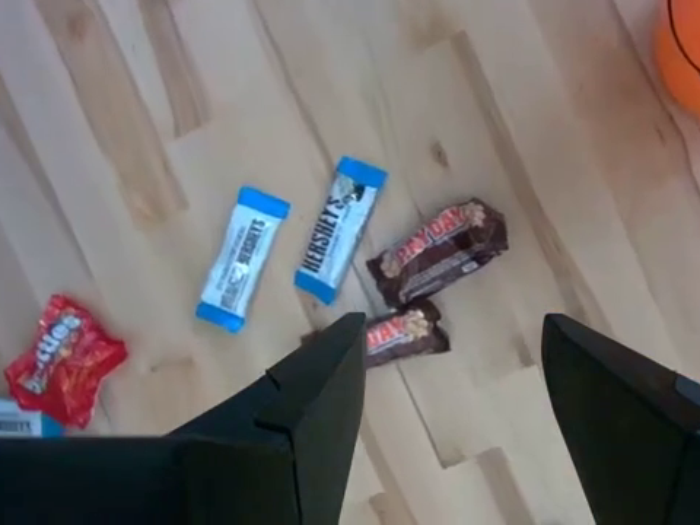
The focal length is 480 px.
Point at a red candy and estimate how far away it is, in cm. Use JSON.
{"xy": [76, 355], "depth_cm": 31.8}
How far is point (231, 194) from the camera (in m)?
0.324
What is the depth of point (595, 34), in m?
0.304
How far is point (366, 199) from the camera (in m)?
0.308
